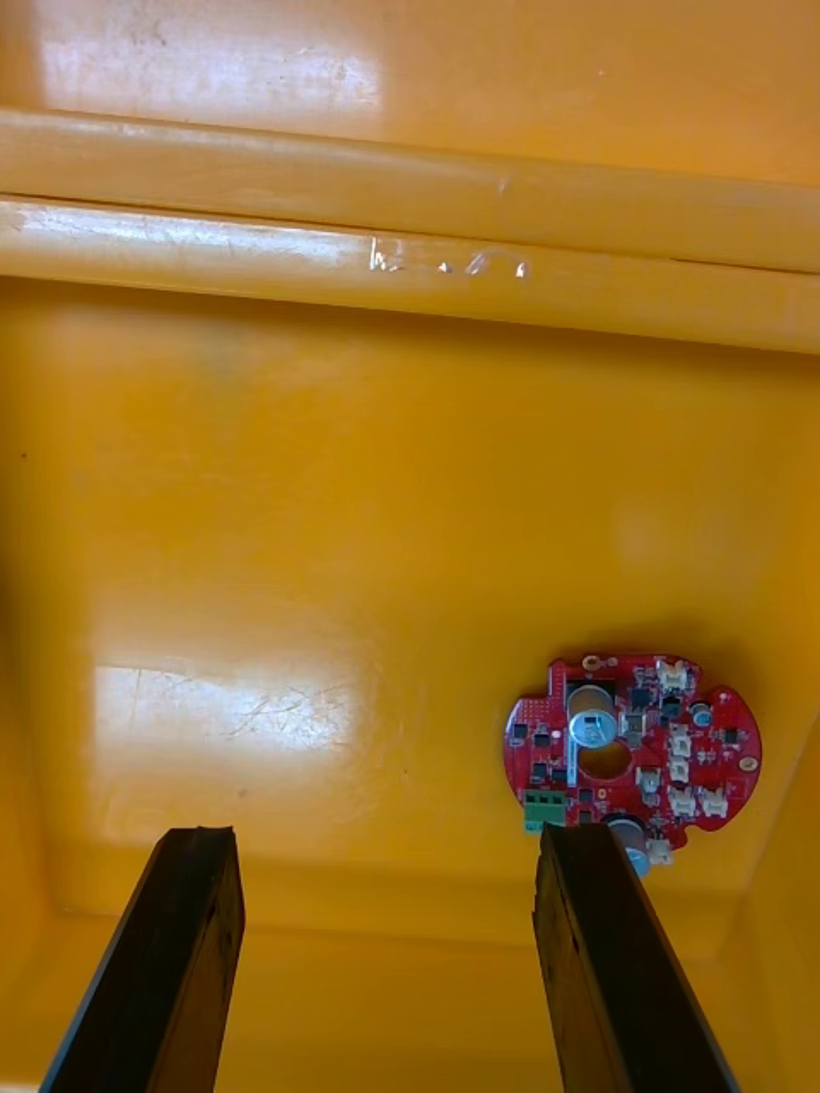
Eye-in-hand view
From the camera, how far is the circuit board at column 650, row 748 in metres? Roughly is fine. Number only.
0.24
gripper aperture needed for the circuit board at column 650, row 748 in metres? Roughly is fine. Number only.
0.09
